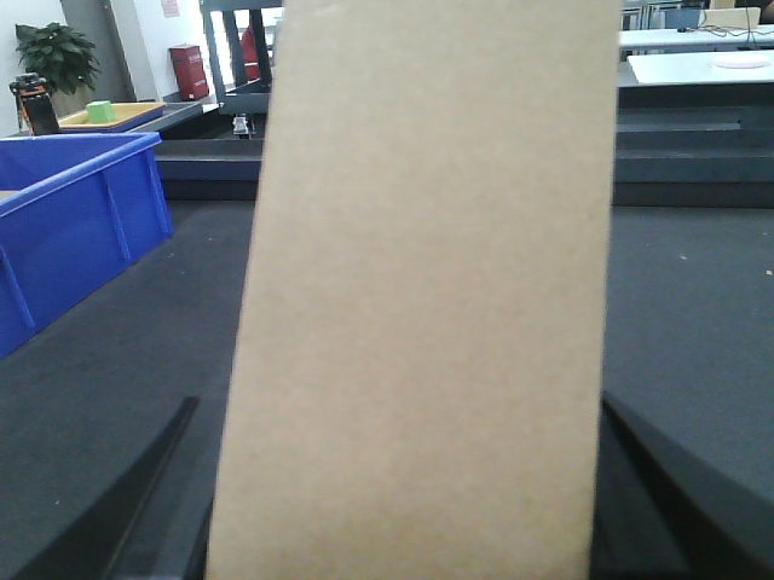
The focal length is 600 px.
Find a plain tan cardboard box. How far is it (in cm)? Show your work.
Location: (425, 302)
Edge pixels: (245, 280), (605, 300)
Apparent span = √((605 - 245)² + (300 - 280)²) = 361 px
Actual span ≈ 5.1 cm
Depth = focal length · actual span / apparent span = 600 · 5.1 / 361 = 8.5 cm
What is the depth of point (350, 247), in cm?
8.5
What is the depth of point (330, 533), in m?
0.08
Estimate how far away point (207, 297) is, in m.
0.84
